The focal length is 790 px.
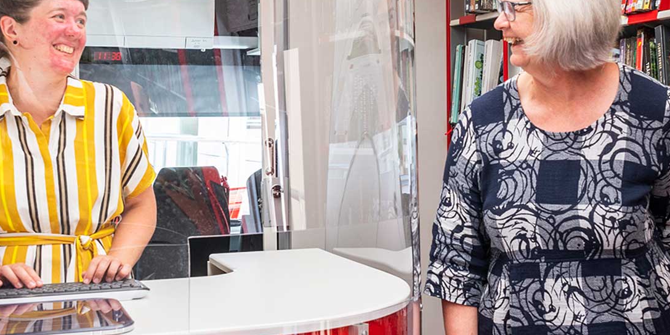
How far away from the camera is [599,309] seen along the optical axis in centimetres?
127

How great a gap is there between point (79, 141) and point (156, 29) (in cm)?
20

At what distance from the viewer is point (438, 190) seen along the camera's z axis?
3394mm

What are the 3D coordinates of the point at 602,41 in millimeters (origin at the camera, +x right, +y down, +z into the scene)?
(427, -202, 1305)

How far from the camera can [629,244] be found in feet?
4.23

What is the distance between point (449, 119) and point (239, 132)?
6.78ft

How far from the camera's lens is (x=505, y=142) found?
52.2 inches

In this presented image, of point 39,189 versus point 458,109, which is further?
point 458,109

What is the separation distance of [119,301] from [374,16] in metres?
0.69

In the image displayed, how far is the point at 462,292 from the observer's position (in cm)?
134

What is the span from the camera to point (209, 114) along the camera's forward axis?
122 cm

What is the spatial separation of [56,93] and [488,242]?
0.75 meters

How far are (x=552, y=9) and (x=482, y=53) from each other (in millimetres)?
1794

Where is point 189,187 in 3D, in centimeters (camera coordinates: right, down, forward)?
(-22, 3, 121)

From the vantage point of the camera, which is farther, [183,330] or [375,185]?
[375,185]

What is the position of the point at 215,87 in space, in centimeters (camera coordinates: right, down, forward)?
(-19, -13, 123)

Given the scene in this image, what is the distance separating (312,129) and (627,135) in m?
0.50

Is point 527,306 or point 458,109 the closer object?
point 527,306

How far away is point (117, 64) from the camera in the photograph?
115cm

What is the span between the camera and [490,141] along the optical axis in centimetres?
134

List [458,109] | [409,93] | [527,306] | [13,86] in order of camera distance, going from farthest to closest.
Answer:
[458,109], [409,93], [527,306], [13,86]

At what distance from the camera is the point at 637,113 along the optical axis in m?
1.31

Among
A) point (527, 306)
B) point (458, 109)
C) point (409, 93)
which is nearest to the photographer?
point (527, 306)
